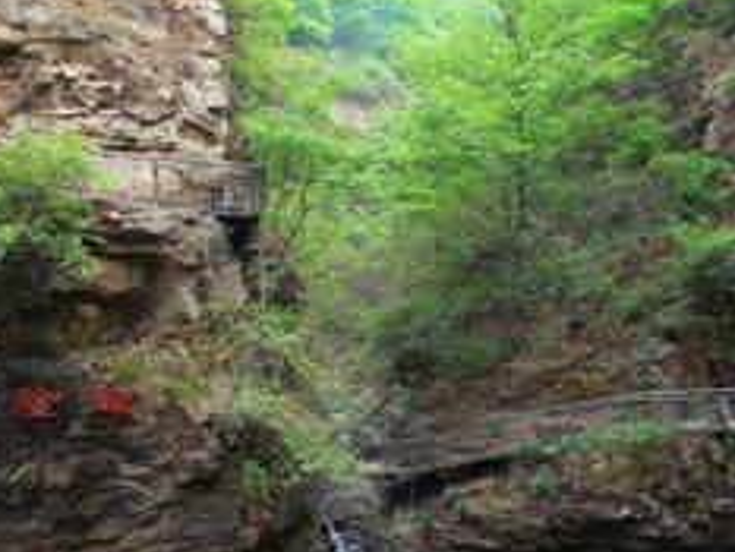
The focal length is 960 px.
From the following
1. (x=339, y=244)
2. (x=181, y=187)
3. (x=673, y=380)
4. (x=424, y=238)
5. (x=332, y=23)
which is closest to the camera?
(x=181, y=187)

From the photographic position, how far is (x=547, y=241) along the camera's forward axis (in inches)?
816

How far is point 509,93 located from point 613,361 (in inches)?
239

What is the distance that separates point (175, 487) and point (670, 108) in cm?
1450

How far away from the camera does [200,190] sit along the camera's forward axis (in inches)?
604

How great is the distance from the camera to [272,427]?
43.1 feet

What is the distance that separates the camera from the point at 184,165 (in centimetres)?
1510

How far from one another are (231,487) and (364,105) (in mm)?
34167

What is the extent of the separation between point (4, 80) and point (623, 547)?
1277 cm

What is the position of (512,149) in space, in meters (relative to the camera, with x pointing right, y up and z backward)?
(3.14, 2.70, -20.15)

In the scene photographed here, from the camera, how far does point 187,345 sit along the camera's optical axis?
13.5m

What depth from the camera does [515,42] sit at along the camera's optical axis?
20.7 meters

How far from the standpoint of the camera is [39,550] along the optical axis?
11624 mm

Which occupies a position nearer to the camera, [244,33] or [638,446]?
[638,446]

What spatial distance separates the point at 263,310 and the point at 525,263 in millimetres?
7843

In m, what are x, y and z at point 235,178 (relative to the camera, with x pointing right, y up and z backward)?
(-2.10, 1.62, -16.02)

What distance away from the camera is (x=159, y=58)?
16.1 metres

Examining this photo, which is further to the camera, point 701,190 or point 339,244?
point 339,244

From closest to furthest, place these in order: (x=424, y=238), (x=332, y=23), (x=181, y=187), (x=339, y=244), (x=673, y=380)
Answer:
(x=181, y=187), (x=673, y=380), (x=424, y=238), (x=339, y=244), (x=332, y=23)

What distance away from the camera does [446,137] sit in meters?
20.5

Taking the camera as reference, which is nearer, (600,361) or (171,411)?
(171,411)

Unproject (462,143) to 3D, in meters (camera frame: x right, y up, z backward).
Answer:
(2.09, 2.87, -20.48)

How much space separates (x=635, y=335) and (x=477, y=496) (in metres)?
4.50
